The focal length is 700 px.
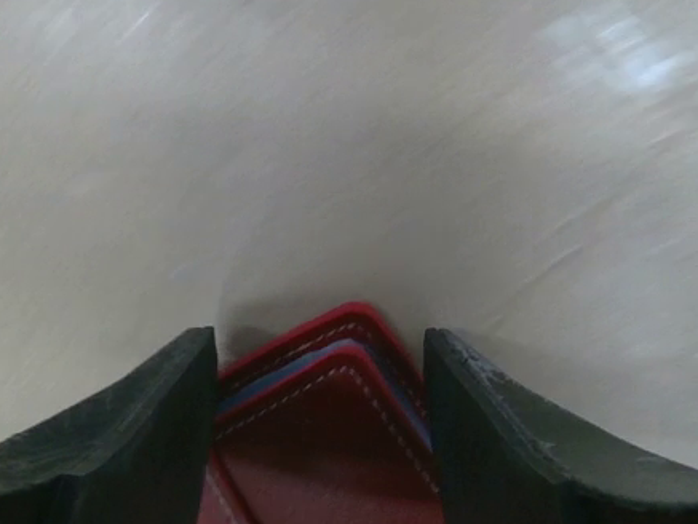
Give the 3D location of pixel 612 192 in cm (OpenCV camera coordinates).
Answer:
(5.2, -1.4, 13.9)

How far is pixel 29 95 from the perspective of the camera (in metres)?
0.147

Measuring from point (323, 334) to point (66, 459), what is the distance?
0.081 m

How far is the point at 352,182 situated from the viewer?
0.145 metres

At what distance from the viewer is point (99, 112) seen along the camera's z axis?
0.146m

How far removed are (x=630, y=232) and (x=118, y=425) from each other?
0.104m

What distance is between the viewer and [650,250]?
14.2 cm

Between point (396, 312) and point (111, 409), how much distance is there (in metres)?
0.073

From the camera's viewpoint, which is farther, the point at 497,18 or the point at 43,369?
the point at 43,369

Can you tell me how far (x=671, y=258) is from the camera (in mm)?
142

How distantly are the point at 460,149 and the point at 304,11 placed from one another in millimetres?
41

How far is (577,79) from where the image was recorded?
0.133 meters

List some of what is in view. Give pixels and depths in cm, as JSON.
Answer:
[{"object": "table", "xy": [118, 75], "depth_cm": 14.3}, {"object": "card holder", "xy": [325, 476], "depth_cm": 14.6}]

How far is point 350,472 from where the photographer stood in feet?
0.476

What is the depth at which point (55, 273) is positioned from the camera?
0.161 m

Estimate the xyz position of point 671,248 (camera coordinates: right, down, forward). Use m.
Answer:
(0.065, -0.003, 0.141)

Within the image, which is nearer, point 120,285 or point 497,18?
point 497,18

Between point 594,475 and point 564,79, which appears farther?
point 564,79
